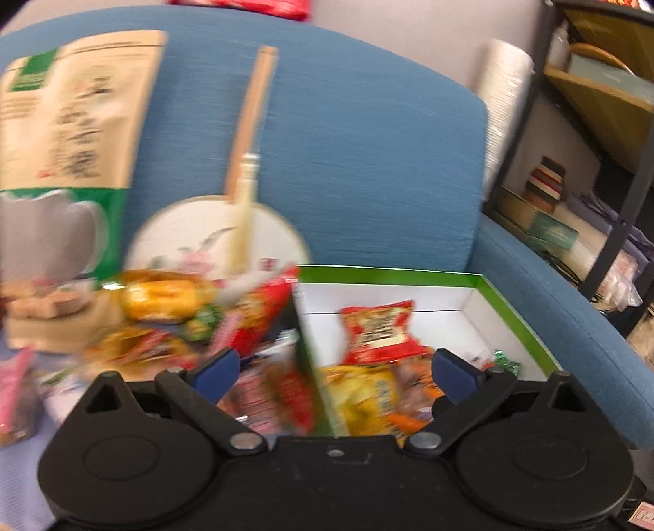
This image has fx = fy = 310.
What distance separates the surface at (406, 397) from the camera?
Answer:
About 22.3 centimeters
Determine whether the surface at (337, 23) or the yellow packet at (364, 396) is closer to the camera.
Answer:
The yellow packet at (364, 396)
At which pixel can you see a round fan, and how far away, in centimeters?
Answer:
(196, 241), 26.5 centimeters
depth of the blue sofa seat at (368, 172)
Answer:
About 31.7 centimeters
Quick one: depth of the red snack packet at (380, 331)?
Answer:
About 29.5 centimeters
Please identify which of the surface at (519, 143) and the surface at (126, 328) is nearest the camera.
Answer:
The surface at (126, 328)
